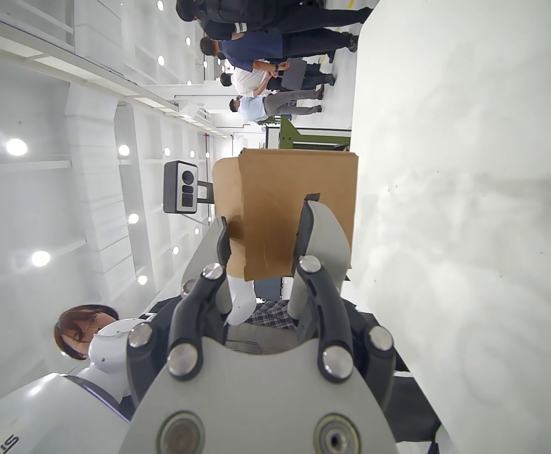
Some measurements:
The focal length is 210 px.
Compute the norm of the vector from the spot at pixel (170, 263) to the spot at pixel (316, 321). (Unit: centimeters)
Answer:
573.4 cm.
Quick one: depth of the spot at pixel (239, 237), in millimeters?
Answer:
127 mm.
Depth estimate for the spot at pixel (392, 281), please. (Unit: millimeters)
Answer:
332 mm.
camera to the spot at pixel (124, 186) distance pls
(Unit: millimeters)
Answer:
4380 mm.
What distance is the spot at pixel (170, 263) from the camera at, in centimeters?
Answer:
505.7 cm.
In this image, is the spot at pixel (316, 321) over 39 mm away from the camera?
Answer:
Yes.
